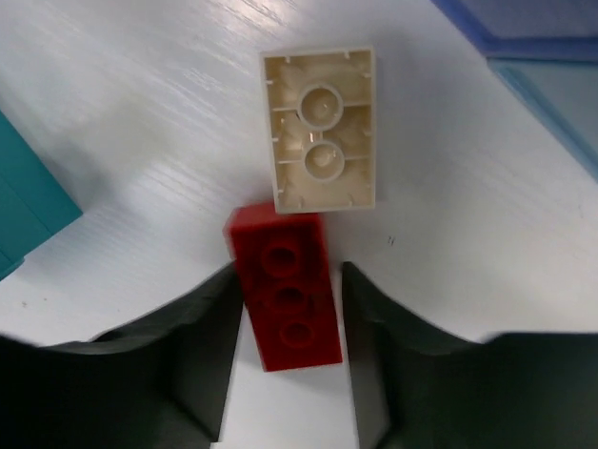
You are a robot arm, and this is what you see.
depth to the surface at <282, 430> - 19.6 centimeters
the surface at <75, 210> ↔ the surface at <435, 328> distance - 13.4 centimeters
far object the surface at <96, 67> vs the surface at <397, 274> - the surface at <397, 274>
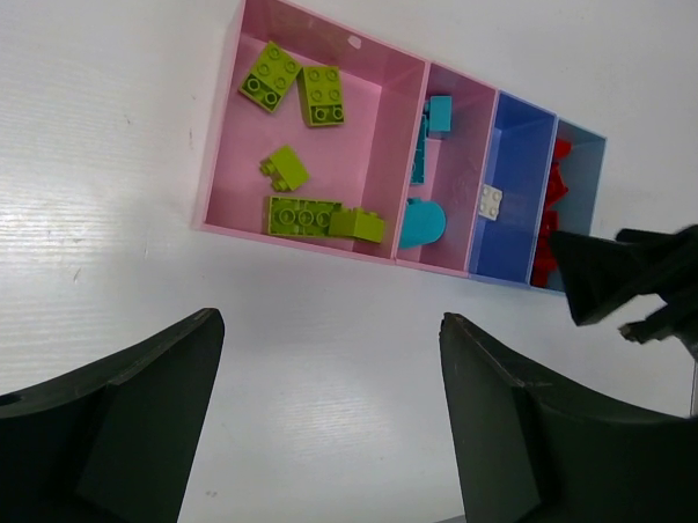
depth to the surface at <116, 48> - 33.0 centimeters
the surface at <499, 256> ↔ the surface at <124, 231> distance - 34.2 centimeters
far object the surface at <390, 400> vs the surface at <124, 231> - the surface at <390, 400>
